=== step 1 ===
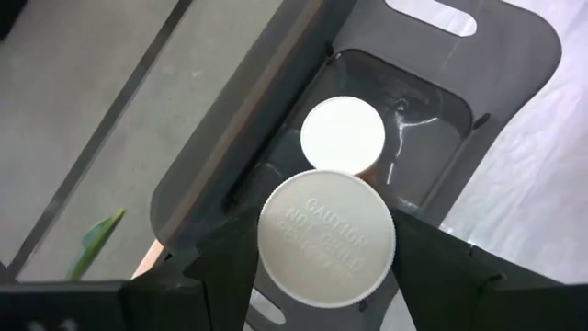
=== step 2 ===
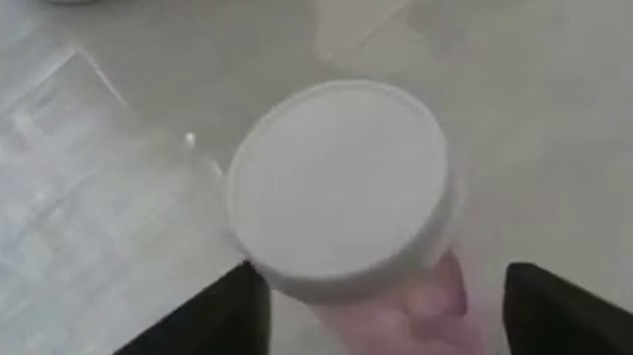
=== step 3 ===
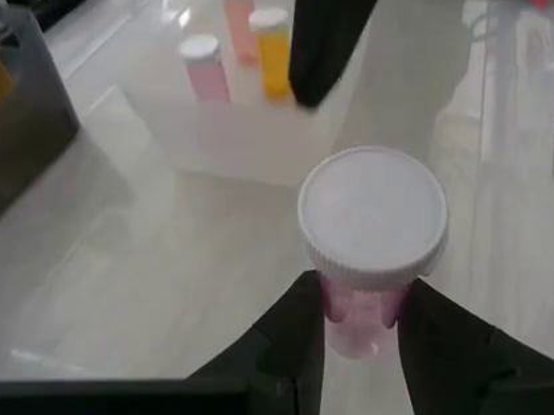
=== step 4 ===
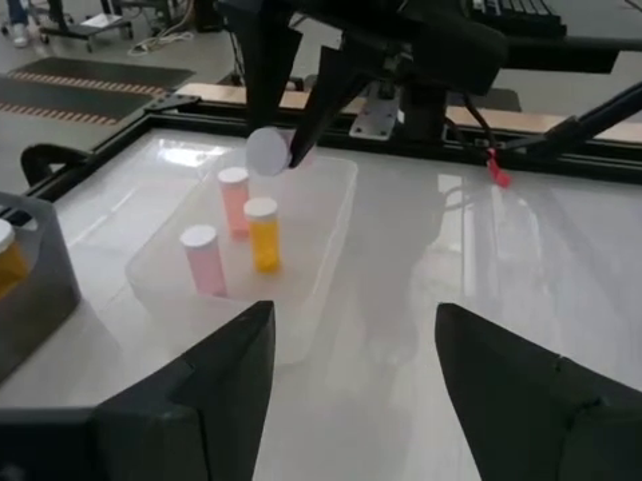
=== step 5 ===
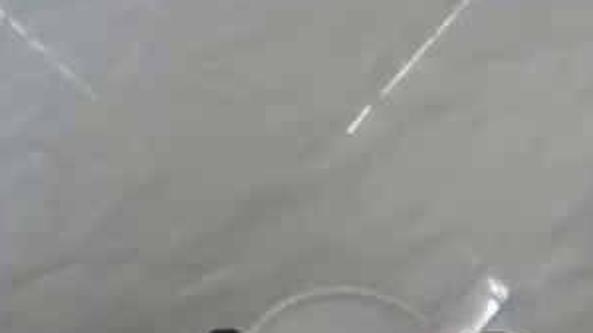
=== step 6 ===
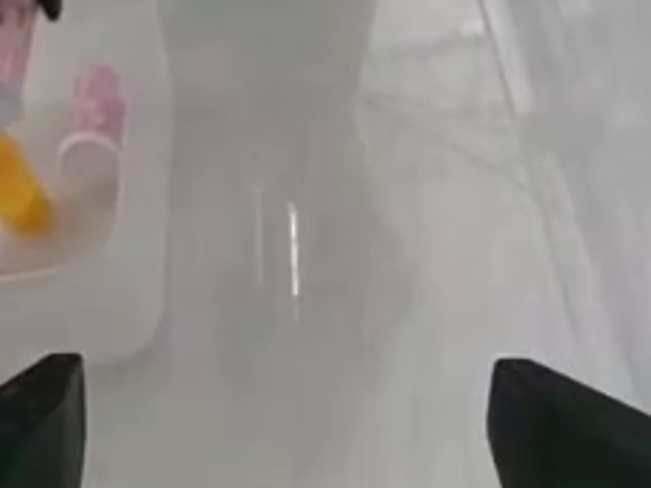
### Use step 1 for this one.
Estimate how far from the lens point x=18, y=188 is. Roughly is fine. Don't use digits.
Five feet.

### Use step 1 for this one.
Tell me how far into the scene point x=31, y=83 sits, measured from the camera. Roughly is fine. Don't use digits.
Five feet.

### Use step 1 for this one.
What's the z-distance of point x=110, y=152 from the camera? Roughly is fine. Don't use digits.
Five feet.

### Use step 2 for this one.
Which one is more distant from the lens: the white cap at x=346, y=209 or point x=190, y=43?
Point x=190, y=43.

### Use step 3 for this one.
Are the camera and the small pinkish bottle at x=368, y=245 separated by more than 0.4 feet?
No.

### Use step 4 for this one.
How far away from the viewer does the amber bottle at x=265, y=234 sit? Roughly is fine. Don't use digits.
One foot.

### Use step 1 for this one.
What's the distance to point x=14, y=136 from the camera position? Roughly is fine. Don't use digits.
Five feet.

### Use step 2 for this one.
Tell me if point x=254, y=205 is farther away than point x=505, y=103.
No.

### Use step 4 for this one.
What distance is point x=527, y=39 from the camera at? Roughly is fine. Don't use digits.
Two feet.

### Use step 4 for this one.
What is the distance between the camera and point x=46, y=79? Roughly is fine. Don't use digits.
Ten feet.

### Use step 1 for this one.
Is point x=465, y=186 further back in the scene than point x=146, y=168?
No.

